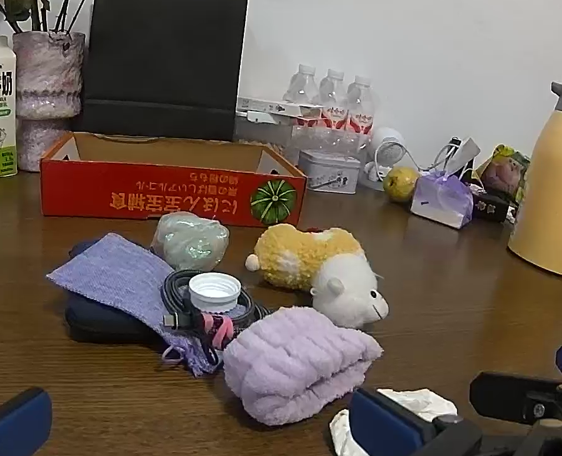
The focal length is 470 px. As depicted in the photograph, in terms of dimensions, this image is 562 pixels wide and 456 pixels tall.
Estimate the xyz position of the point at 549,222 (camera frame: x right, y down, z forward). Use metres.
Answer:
(0.430, -0.020, 0.655)

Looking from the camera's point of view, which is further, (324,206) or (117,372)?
(324,206)

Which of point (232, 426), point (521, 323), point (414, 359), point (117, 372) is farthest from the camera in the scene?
point (521, 323)

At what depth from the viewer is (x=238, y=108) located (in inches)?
31.67

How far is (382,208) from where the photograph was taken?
0.811 metres

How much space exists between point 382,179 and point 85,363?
72.4 centimetres

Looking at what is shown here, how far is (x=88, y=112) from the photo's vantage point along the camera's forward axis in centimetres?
70.7

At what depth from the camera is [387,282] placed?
19.96 inches

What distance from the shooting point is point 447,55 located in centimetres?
99.2

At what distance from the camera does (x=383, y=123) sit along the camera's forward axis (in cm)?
100.4

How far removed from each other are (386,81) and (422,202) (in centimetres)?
31.5

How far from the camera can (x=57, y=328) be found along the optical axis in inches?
12.18

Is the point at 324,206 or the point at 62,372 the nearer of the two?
the point at 62,372

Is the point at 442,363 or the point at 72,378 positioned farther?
the point at 442,363

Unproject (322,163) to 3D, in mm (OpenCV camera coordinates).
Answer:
(77, -117, 841)

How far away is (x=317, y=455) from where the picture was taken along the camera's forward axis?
24.4 centimetres

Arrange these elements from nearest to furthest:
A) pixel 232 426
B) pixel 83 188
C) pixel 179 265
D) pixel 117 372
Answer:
pixel 232 426 < pixel 117 372 < pixel 179 265 < pixel 83 188

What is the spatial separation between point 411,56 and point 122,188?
732mm

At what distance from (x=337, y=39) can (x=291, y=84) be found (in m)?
0.141

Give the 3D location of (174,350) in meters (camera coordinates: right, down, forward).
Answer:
(-0.071, 0.083, 0.301)

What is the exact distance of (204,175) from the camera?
55.1 centimetres

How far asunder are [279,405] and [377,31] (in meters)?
0.881

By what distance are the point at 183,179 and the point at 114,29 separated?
1.097 feet
